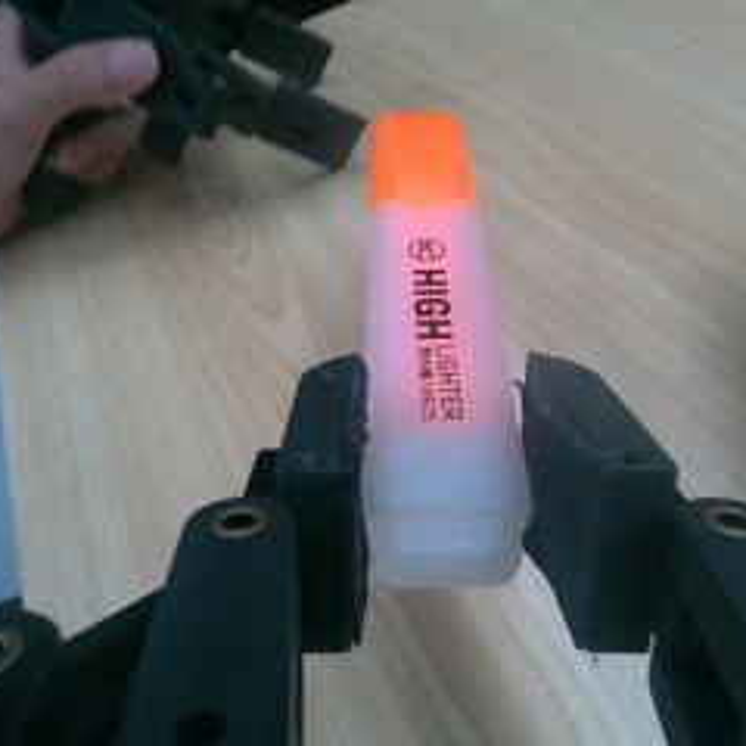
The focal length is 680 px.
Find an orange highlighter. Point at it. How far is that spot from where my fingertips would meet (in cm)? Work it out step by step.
Where the fingertips would meet: pixel (440, 411), depth ≈ 11.2 cm
Orange highlighter: pixel (446, 486), depth ≈ 9.0 cm
Forward = object depth - fingertip depth = 9.0 - 11.2 = -2.2 cm
Right of the fingertips ≈ -0.1 cm
Down from the fingertips ≈ 0.9 cm
Distance = √(forward² + right² + down²) = √((-2.2)² + (-0.1)² + 0.9²) = 2.4 cm
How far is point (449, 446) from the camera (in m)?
0.09
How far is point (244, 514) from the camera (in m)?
0.07
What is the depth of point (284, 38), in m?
0.32
